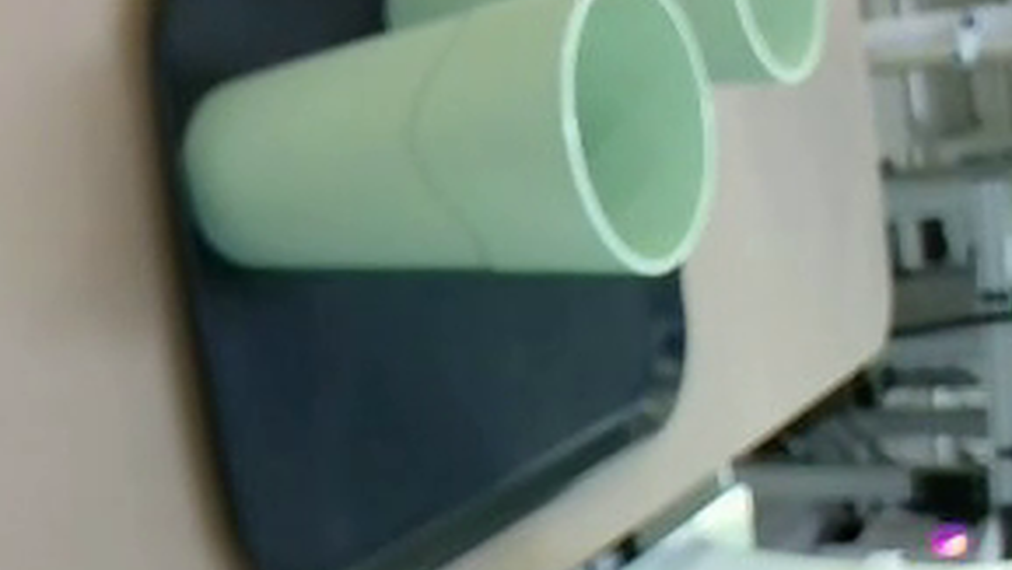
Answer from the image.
> What does the cups measure across? In cm, please. Answer in a sentence.
From the image, the width of the cups is estimated at 7.5 cm.
> What size is the cups along its longest edge? In cm, please. Answer in a sentence.
The span of the cups along its longest direction is 17.3 cm.
> The cups near (453, 145) to the tray near (414, 393), how far? In cm, please. Answer in a sentence.
Measured in 3D, the distance from the cups to the tray is 19.0 cm.
